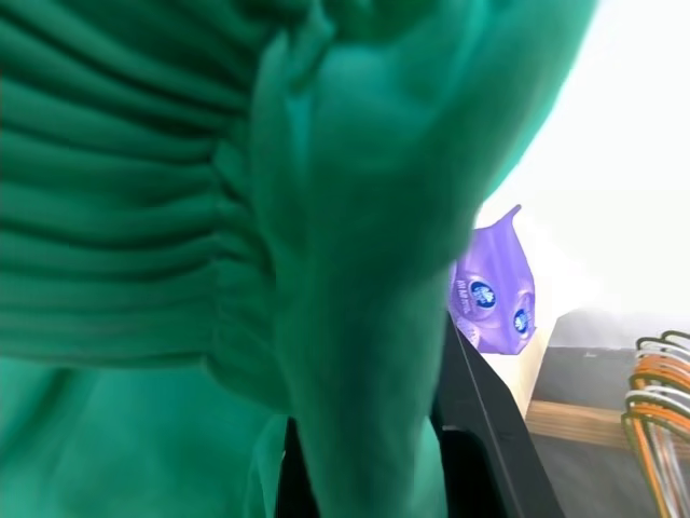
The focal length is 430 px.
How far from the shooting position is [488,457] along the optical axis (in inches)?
2.36

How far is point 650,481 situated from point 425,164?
1.496 feet

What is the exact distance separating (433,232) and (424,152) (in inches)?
0.63

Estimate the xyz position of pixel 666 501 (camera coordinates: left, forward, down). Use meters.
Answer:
(-0.291, 0.382, 0.217)

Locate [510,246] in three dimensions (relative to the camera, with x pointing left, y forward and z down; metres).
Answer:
(-0.145, 0.368, -0.011)

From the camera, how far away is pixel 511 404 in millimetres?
69

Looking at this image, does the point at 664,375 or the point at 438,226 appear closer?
the point at 438,226

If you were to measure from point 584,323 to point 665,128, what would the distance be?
309 millimetres

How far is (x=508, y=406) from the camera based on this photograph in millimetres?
69

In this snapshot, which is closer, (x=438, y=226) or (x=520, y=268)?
(x=438, y=226)

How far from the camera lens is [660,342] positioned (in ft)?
1.41

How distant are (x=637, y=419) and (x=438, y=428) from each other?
0.42m

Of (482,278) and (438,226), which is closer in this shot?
(438,226)

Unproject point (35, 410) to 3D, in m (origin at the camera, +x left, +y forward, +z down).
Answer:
(0.076, 0.104, 0.037)

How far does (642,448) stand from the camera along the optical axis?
1.245ft

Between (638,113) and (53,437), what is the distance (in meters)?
0.61

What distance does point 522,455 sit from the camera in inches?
2.44

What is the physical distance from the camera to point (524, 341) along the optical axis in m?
0.38

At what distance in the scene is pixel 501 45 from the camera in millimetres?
81

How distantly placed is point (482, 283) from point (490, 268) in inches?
0.59

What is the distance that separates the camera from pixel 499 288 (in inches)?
14.48
